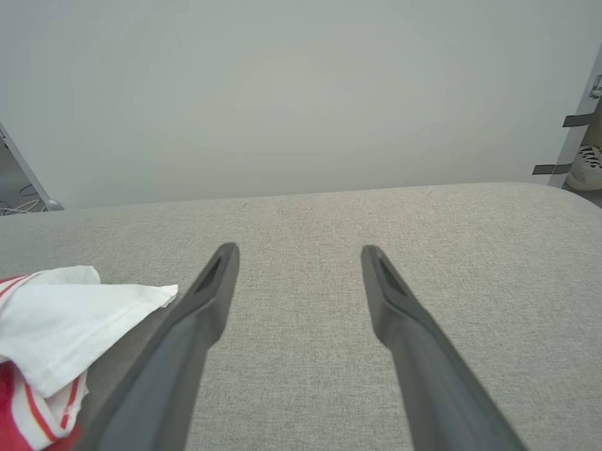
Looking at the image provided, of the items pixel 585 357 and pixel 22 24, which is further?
pixel 22 24

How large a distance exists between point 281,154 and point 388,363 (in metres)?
0.49

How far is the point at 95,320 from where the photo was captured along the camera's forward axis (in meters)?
0.21

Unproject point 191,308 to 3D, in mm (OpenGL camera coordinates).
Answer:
(-29, -22, -79)

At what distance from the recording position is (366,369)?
22.2 cm

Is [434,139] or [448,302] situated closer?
[448,302]

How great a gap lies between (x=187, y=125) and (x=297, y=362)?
21.72 inches

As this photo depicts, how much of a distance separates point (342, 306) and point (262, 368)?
0.08 metres

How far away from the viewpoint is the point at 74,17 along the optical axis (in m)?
0.52

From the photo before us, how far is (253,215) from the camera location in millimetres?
410

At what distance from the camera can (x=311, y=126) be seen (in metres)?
0.60

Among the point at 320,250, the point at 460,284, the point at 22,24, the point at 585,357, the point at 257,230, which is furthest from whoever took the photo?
the point at 22,24

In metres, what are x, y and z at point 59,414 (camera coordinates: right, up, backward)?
(-0.150, -0.118, -0.180)

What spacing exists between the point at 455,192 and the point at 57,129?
82.1cm

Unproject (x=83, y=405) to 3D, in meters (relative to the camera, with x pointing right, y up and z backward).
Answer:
(-0.159, -0.132, -0.213)

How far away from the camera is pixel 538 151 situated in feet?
1.90

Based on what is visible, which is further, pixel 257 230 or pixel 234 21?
pixel 234 21

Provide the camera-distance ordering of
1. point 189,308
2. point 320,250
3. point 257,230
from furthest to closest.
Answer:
point 257,230 → point 320,250 → point 189,308

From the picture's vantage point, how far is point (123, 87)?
0.59 m

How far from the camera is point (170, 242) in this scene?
0.37 meters

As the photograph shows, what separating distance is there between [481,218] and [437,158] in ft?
0.91

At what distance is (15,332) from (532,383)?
343 mm

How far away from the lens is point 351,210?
15.79 inches
